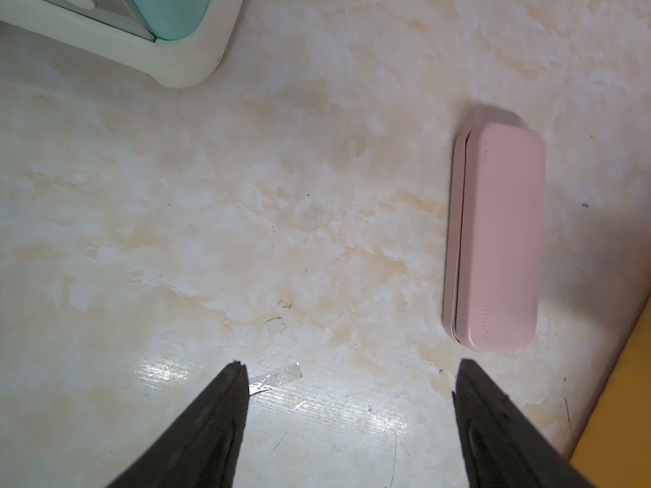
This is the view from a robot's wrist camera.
camera depth of the case:
222 mm
the case horizontal offset from tool tip:
right by 109 mm
